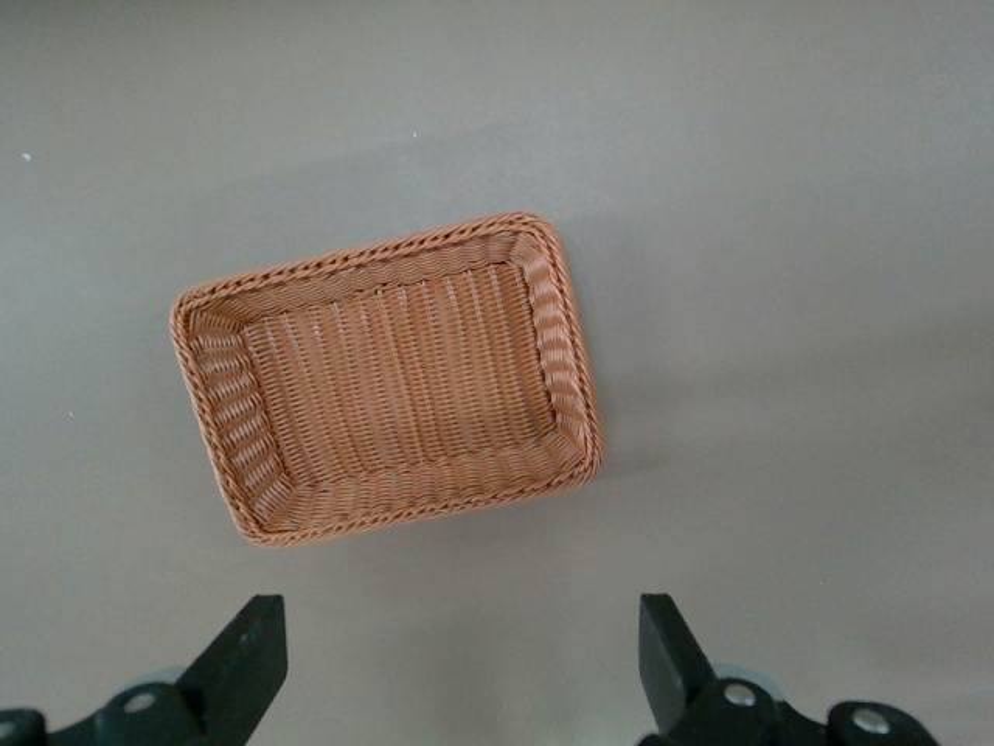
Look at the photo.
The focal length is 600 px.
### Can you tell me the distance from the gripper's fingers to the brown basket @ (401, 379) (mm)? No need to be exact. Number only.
430

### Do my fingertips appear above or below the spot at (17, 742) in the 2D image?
above

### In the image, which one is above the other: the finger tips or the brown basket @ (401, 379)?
the brown basket @ (401, 379)

